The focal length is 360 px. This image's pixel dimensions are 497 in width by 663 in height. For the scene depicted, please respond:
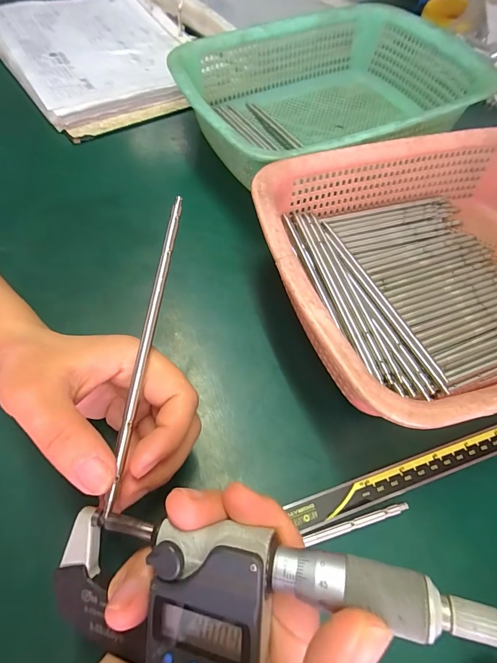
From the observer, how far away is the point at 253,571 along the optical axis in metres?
0.122

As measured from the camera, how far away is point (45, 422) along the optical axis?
0.148 m

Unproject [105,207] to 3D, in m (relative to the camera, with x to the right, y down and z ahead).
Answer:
(-0.143, -0.124, 0.349)

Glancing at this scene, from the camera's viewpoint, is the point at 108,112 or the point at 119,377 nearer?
the point at 119,377

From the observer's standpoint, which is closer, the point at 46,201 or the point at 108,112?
the point at 46,201

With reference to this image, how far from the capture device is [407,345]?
26.0 centimetres

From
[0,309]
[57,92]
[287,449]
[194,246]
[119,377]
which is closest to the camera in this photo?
[119,377]

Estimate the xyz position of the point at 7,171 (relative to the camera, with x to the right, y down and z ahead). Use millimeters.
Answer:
(-246, -164, 352)

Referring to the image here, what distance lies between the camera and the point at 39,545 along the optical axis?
0.218 meters

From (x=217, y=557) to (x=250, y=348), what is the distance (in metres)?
0.172

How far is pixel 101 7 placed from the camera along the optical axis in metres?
0.510

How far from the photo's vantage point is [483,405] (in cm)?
18.9

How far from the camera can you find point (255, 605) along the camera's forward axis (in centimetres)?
12.1

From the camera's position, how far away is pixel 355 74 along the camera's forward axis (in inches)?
18.20

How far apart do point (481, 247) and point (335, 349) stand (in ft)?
0.781

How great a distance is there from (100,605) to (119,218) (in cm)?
30.0

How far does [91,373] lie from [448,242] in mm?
319

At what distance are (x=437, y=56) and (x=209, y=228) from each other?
0.317 m

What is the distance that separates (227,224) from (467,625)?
0.314 m

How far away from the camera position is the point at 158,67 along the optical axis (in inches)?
17.42

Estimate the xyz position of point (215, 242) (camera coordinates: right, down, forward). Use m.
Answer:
(-0.032, -0.085, 0.338)

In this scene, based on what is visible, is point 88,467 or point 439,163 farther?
point 439,163

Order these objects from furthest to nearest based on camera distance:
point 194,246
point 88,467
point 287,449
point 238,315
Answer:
1. point 194,246
2. point 238,315
3. point 287,449
4. point 88,467
